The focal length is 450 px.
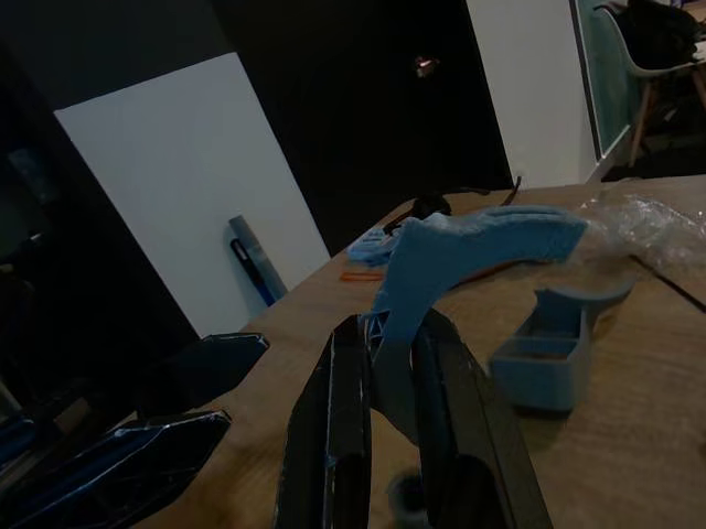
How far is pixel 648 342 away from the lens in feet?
0.89

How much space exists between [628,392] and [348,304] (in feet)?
0.92

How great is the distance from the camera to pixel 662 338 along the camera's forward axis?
0.883 ft

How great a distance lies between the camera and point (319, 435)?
0.233ft

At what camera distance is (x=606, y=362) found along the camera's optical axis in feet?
0.88

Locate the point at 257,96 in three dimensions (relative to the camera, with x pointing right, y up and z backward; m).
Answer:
(-0.189, 0.319, -0.878)

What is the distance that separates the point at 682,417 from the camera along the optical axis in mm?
221

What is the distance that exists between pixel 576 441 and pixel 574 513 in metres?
0.04

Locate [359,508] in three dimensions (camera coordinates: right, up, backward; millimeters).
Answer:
(1, -36, -64)

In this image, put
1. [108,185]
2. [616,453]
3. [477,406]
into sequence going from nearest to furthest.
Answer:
[477,406] → [616,453] → [108,185]

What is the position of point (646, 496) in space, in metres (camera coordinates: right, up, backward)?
(0.127, -0.103, -0.194)

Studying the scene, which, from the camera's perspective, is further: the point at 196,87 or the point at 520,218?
the point at 196,87

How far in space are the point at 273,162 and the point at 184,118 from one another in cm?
18.3

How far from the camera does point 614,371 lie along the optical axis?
26.0 centimetres

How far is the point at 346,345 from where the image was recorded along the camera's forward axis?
90 mm

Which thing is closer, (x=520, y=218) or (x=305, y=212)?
(x=520, y=218)

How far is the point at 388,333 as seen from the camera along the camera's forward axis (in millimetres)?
93

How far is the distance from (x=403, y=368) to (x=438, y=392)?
0.056 ft

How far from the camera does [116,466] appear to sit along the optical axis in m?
0.13

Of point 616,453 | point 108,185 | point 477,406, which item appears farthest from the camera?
point 108,185

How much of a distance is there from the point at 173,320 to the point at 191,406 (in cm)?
62.7

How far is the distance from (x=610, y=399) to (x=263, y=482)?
0.702ft

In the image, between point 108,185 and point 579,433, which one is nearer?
point 579,433
